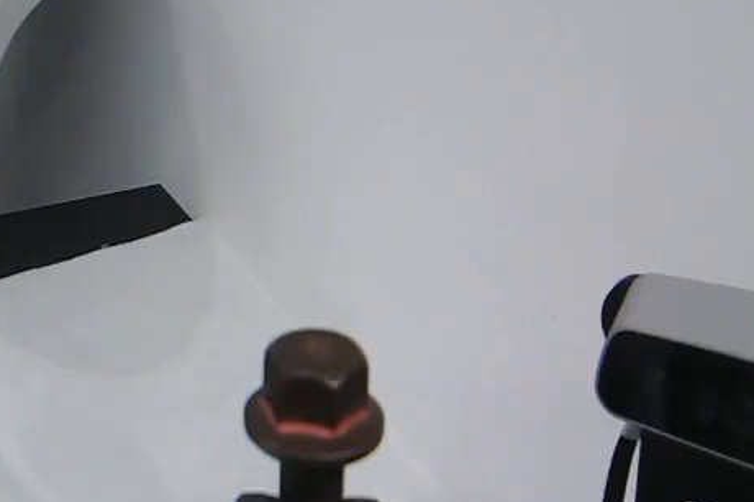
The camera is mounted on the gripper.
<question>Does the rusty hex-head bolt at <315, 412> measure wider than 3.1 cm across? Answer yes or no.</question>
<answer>No.</answer>
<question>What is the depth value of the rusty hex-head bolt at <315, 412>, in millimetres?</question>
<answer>98 mm.</answer>
